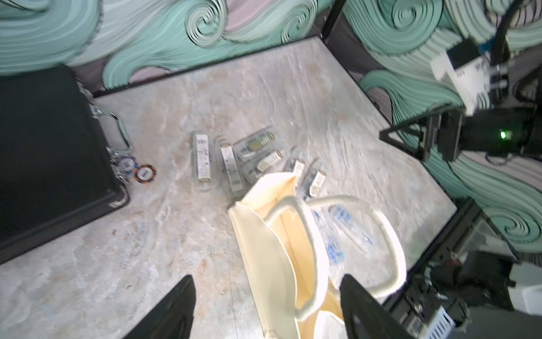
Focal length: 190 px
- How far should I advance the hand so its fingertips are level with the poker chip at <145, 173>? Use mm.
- That'd be 297 millimeters.
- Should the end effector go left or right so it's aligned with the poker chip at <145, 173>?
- Hmm, left.
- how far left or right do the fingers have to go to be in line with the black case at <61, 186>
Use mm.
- Should be 342 millimeters left.
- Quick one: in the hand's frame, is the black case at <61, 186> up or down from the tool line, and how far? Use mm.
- Move the gripper 72 millimeters down.
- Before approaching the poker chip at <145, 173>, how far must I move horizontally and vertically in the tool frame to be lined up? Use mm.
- The gripper should go 259 millimeters left and 96 millimeters down.
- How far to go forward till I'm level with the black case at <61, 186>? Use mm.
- The black case at <61, 186> is 208 millimeters ahead.
